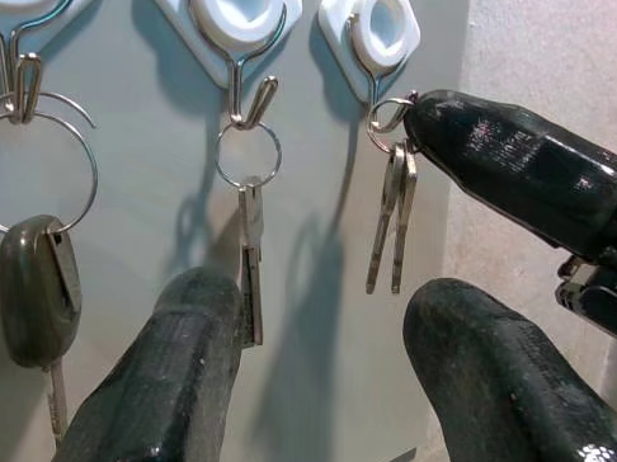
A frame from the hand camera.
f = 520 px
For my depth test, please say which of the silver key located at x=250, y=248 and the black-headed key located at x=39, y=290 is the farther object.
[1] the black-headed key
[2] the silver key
[2] the silver key
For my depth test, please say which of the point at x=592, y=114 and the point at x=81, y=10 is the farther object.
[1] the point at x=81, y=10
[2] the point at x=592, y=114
[2] the point at x=592, y=114
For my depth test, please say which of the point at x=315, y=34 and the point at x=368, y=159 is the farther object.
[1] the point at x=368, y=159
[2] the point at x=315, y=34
[1] the point at x=368, y=159
